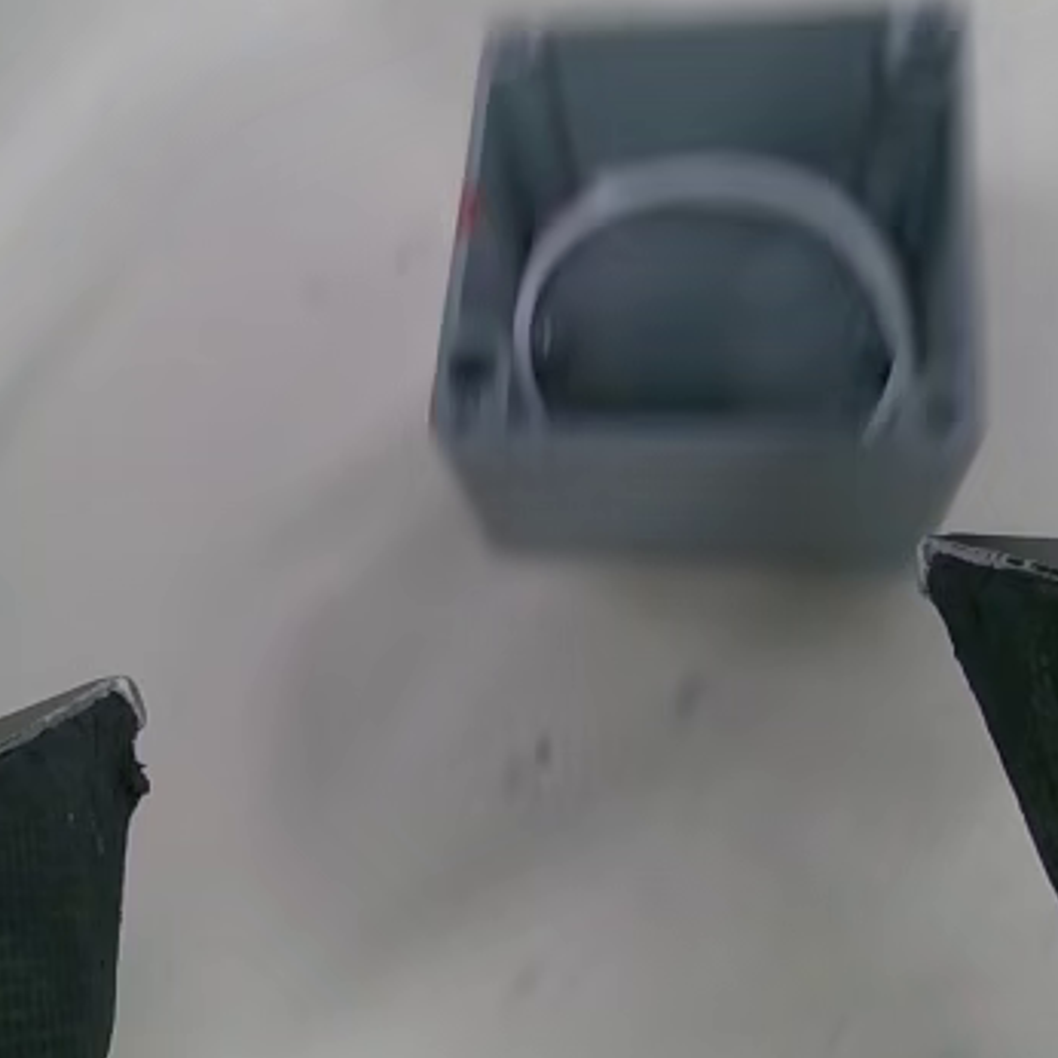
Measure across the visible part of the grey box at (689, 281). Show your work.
Physical size ~ 6.8 cm
Edge pixels: (454, 281), (973, 281)
Size in the image = 973 - 454 = 519 px
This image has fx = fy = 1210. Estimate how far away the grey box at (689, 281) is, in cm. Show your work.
Depth = focal length * physical size / size in the image = 1210 * 6.8 / 519 = 15.9 cm
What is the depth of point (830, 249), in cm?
16.5
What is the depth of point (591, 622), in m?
0.192
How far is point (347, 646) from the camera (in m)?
0.196
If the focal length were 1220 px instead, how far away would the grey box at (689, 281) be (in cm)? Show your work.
Depth = focal length * physical size / size in the image = 1220 * 6.8 / 519 = 16.0 cm
